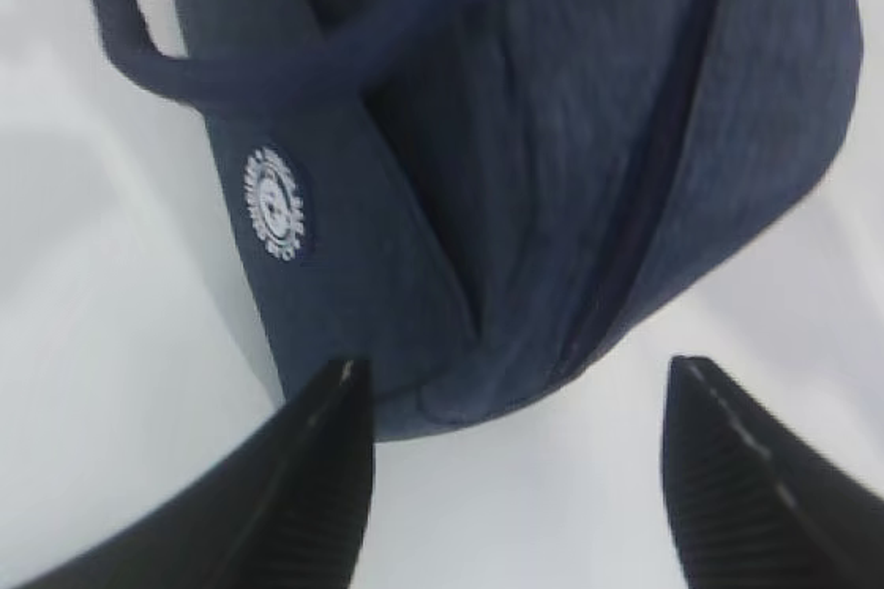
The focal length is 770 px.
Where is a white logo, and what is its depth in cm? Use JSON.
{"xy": [275, 202], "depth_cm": 25.0}
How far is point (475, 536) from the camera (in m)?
0.310
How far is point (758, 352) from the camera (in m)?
0.411
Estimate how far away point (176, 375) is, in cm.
28.7
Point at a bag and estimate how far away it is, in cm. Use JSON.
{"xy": [507, 92], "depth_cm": 15.3}
